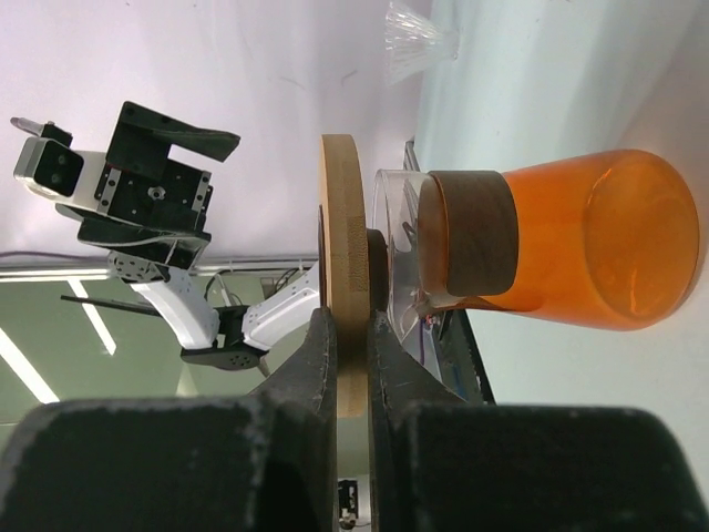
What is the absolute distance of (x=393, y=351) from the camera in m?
0.103

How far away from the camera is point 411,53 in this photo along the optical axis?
51.9cm

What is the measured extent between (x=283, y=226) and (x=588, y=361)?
766mm

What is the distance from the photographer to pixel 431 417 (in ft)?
0.109

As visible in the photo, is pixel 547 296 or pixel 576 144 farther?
pixel 576 144

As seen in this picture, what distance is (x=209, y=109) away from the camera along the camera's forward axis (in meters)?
0.758

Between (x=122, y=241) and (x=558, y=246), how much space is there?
361 millimetres

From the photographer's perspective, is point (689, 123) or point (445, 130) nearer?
point (689, 123)

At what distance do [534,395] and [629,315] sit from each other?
0.155 meters

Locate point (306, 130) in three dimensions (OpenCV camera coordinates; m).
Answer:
(-0.098, -0.254, 0.795)

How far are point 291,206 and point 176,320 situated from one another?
1.214ft

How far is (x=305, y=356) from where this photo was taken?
100 millimetres

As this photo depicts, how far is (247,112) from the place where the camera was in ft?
2.513

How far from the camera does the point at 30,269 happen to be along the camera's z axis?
0.952 m

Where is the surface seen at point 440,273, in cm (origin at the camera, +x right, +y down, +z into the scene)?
(3.3, 0.2, 17.9)

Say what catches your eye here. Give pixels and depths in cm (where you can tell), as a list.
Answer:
- orange glass beaker (604, 238)
- dripper (417, 38): 50.6 cm
- flat round wooden disc (336, 211): 13.3 cm

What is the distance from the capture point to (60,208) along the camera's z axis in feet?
1.370

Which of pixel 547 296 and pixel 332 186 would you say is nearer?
pixel 332 186
